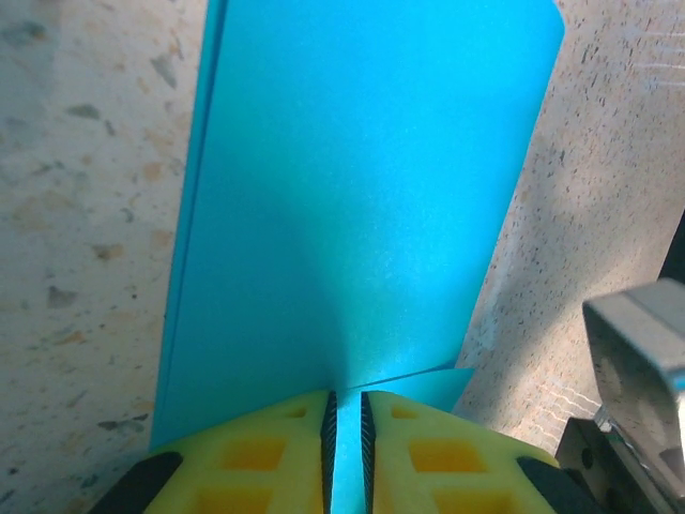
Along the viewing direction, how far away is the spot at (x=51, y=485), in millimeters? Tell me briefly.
Seen from the camera, the spot at (x=51, y=485) lies at a depth of 56 mm.
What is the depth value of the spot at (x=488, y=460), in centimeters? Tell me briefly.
The distance between the lens and the spot at (x=488, y=460) is 6 cm.
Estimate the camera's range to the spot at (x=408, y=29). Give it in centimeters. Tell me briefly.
Measured from the camera, the spot at (x=408, y=29) is 8 cm away.
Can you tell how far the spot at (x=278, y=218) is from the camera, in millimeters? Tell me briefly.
Relative to the camera, the spot at (x=278, y=218) sits at a depth of 70 mm.
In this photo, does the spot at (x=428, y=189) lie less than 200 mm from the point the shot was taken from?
Yes
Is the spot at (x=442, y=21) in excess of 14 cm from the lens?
No
